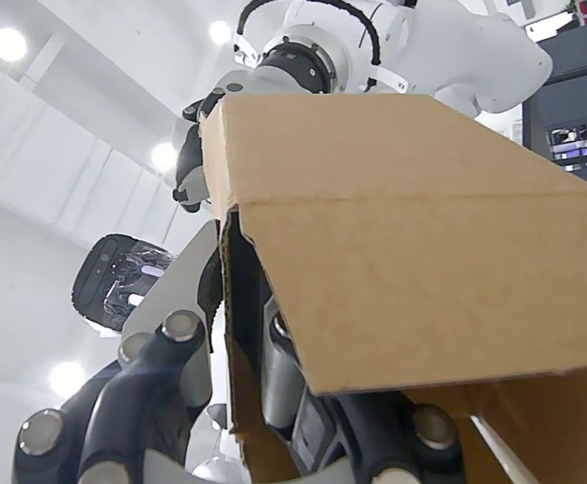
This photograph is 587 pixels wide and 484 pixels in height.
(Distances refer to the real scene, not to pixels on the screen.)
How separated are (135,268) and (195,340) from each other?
20.78 inches

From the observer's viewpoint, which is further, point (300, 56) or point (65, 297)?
point (65, 297)

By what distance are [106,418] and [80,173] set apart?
4434 millimetres

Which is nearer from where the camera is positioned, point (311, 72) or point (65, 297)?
point (311, 72)

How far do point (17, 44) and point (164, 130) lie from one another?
1701 millimetres

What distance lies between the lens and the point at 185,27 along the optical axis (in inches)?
186.98

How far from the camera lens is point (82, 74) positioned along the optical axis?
408.4 centimetres

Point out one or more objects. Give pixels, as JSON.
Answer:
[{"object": "cardboard wall", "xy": [445, 254]}]

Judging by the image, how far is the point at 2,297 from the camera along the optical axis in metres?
3.851

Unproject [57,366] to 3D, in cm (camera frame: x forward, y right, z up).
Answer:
(415.6, -266.6, -141.3)

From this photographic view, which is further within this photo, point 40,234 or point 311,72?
point 40,234

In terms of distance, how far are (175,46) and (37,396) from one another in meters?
4.350

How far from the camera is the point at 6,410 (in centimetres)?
381.8

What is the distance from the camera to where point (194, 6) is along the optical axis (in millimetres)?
4889

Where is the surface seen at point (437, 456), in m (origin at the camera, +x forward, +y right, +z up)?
(0.070, 0.025, -0.038)

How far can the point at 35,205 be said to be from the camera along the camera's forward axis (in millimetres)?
3642

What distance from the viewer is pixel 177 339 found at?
86 millimetres

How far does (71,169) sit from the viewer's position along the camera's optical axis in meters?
3.808
